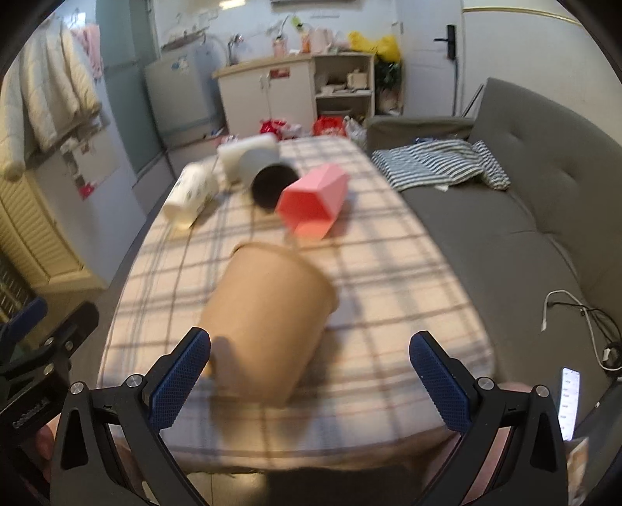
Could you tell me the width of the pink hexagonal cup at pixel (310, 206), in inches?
2 in
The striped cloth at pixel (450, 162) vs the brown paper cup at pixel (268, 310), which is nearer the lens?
The brown paper cup
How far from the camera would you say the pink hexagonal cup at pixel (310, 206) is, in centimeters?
26 cm
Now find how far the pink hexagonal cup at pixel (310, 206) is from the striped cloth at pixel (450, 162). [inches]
30 in
